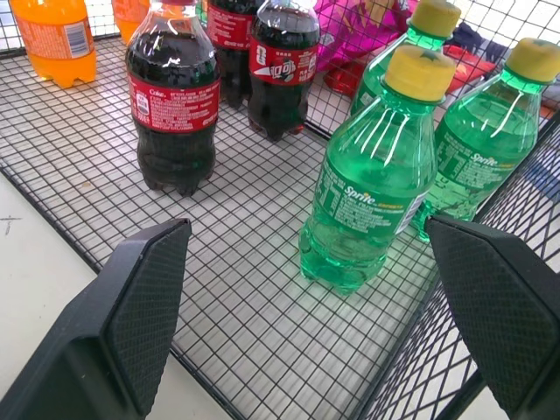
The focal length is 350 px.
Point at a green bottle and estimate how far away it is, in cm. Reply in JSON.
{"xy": [372, 179], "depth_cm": 17.6}
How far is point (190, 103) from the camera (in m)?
0.237
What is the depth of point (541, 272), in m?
0.066
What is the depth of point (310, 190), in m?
0.329
